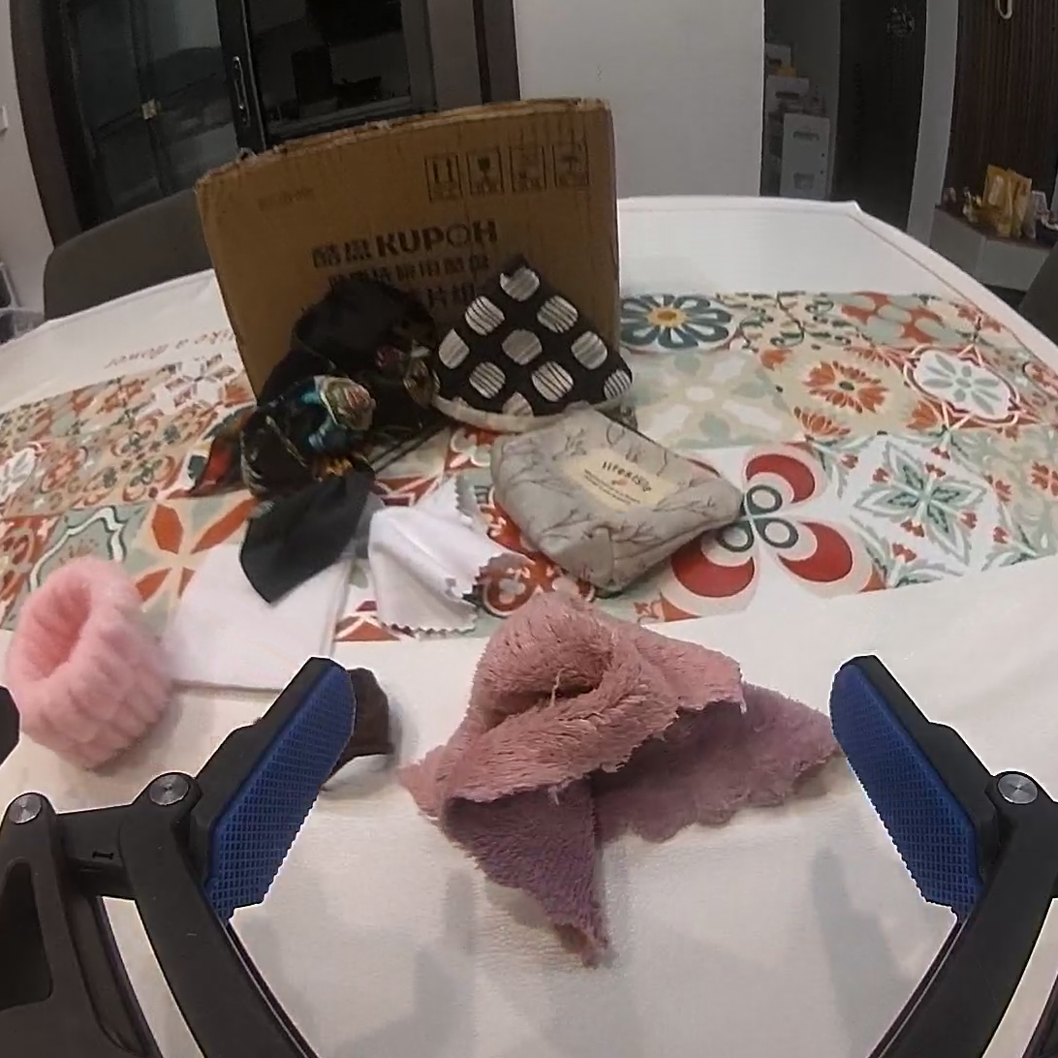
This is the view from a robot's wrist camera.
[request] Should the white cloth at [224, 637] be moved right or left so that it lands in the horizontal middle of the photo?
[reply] right
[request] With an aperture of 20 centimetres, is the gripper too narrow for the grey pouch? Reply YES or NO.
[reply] NO
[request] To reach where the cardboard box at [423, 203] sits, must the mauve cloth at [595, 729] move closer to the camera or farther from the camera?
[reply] farther
